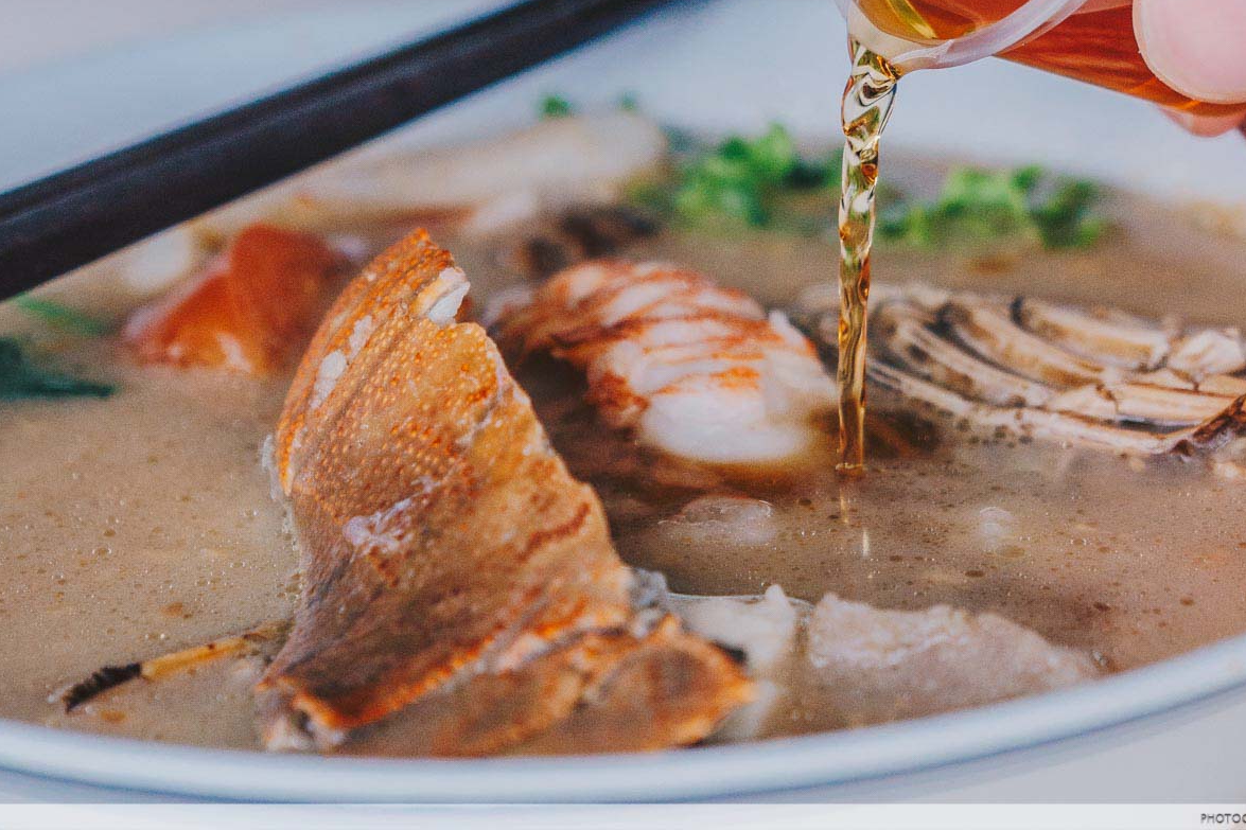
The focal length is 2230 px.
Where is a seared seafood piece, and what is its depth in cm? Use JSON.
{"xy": [1110, 384], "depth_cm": 23.4}
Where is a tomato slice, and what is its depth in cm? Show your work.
Position in the image: (241, 304)
Edge pixels: (137, 356), (337, 255)
Size in the image = sqrt((337 - 137)**2 + (356 - 255)**2) = 224 px
Physical size ~ 2.6 cm
Distance = focal length * physical size / size in the image = 2230 * 2.6 / 224 = 25.9 cm
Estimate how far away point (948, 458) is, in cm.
22.8
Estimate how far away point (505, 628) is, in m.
0.186
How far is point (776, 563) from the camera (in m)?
0.211
